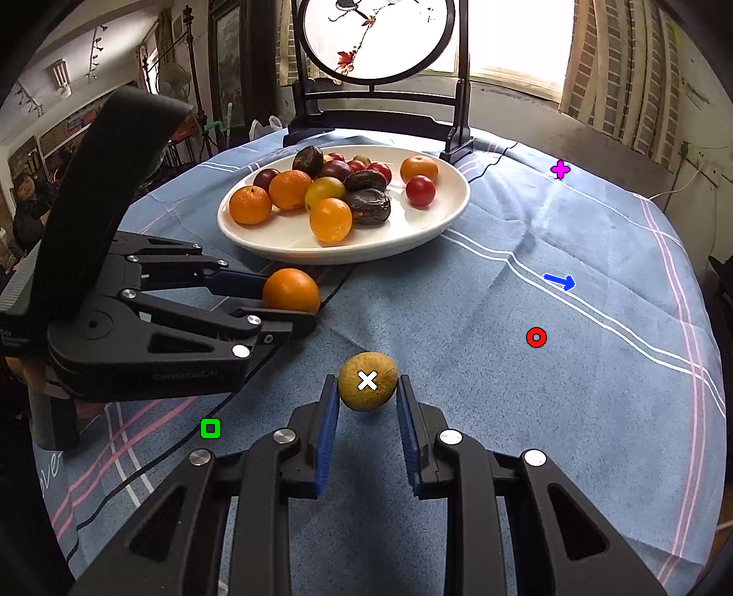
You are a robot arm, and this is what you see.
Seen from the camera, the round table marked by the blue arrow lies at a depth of 200 mm.
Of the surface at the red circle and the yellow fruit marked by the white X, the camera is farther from the surface at the red circle.
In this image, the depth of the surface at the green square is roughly 132 mm.
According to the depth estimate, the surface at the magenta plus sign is 403 mm from the camera.
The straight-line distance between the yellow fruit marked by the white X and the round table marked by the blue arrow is 206 mm.
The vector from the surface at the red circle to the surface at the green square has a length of 212 mm.
